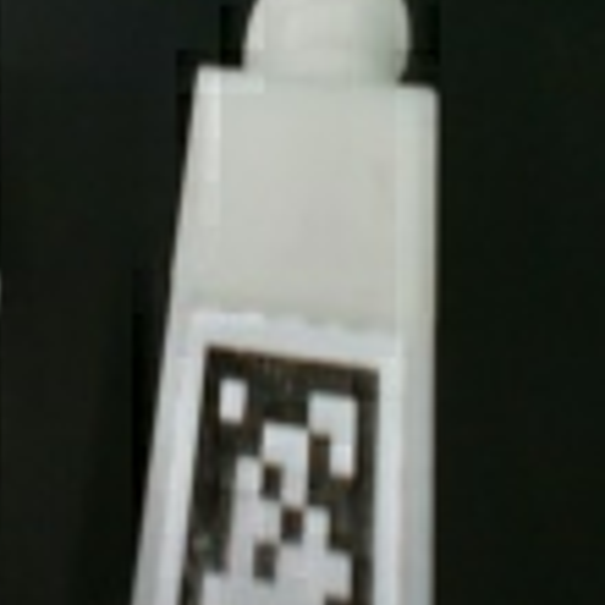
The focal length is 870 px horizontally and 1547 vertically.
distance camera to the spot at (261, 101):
110 millimetres
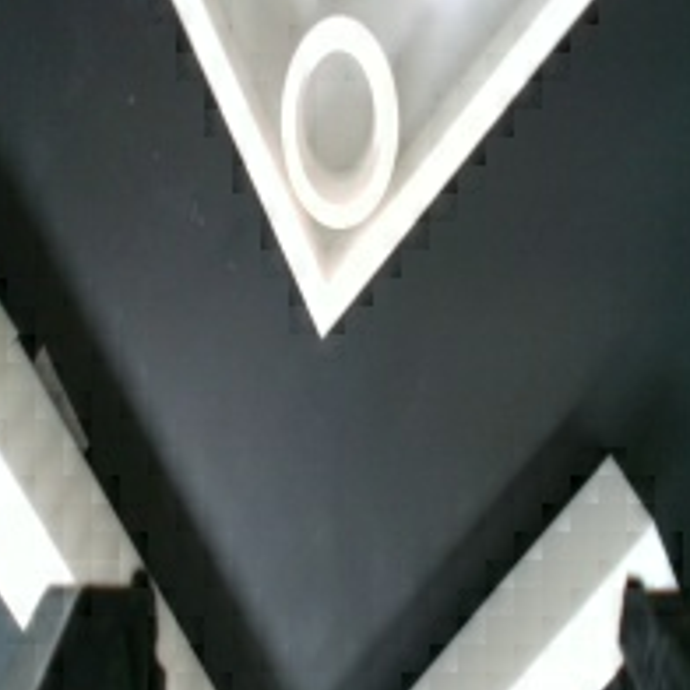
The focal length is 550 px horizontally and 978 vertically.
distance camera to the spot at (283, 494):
202 millimetres
